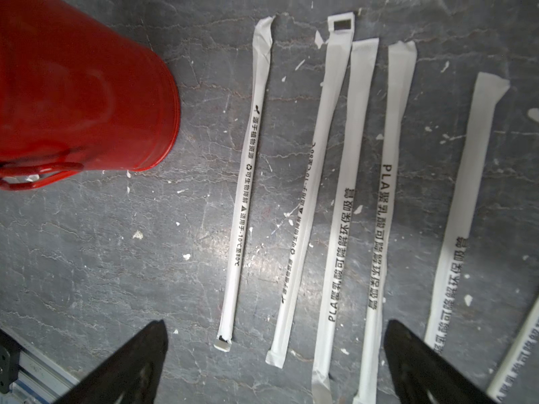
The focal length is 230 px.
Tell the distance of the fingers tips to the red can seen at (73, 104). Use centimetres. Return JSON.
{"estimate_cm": 13.8}

